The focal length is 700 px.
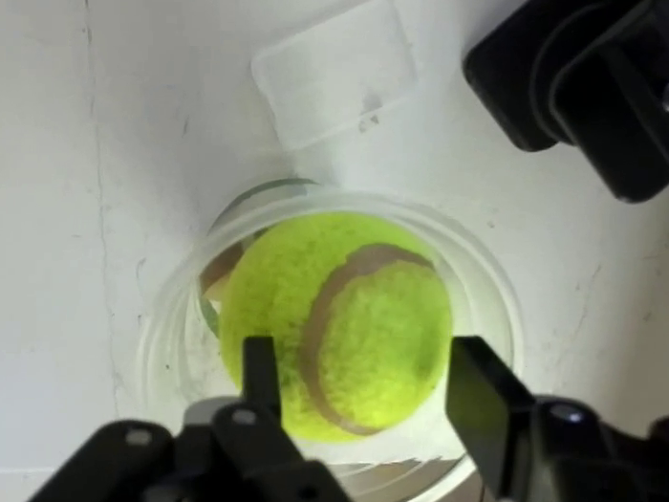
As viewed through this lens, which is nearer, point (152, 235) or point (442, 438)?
point (152, 235)

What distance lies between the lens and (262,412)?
0.125 meters

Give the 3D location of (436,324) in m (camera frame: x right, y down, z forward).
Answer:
(0.025, 0.019, 0.184)

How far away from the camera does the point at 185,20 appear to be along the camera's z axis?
23.6cm

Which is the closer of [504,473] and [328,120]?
[504,473]

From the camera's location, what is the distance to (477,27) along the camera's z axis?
257 millimetres

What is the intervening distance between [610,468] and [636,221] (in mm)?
210

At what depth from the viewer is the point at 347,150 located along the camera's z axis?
10.34 inches

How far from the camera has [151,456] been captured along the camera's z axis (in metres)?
0.107

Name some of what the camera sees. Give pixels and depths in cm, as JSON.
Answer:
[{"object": "black clamp", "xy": [616, 73], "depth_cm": 19.5}, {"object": "ball", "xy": [341, 321], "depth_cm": 17.2}]

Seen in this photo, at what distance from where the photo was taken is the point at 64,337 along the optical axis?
0.268 m

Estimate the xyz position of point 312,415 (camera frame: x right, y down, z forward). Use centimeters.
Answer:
(-0.6, 4.2, 17.8)

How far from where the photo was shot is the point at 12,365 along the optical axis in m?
0.268

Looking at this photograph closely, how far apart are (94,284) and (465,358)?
16.0 centimetres

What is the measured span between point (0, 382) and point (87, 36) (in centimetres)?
14.2

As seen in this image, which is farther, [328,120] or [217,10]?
[328,120]

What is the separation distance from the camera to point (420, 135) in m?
0.266

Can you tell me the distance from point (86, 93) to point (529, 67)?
15.0 centimetres
